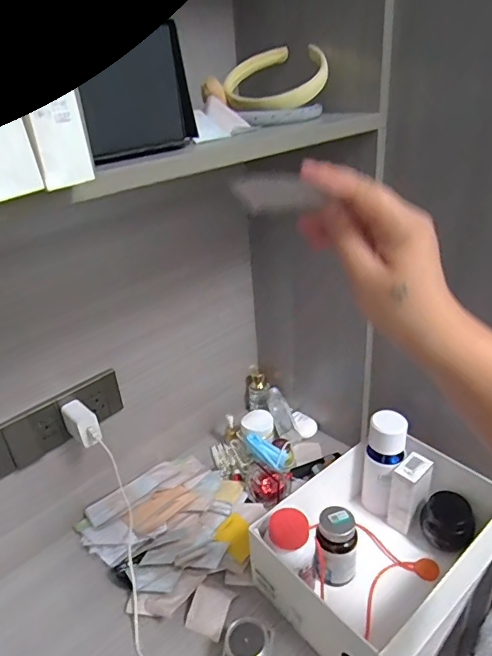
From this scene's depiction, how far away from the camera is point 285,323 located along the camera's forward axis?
2.857 ft

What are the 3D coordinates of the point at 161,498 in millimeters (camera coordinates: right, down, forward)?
(-137, 276, 772)

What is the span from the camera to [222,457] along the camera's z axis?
872 mm

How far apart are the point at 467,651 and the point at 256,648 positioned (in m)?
0.507

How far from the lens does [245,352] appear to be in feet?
3.121

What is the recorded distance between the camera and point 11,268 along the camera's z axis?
2.480ft

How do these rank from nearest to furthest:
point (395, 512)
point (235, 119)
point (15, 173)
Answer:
point (15, 173) → point (235, 119) → point (395, 512)

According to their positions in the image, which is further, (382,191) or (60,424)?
(60,424)

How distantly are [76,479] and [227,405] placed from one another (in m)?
0.321

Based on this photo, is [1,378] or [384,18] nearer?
[384,18]

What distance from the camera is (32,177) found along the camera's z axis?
299 millimetres

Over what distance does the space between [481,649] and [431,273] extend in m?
0.812

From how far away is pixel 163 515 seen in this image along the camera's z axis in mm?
751

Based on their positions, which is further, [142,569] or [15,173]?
[142,569]

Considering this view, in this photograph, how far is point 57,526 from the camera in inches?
29.07

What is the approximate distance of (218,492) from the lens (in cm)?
78.1

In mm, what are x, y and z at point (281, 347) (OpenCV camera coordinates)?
(69, 38, 910)

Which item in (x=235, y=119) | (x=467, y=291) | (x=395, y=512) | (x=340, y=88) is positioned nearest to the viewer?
(x=235, y=119)

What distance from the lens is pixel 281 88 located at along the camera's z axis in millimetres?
671

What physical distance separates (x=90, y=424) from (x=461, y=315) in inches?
20.23

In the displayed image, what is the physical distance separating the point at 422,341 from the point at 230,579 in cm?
50.1

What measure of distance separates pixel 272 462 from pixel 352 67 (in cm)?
60.2

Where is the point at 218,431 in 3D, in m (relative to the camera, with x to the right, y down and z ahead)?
(-0.054, 0.202, 0.936)
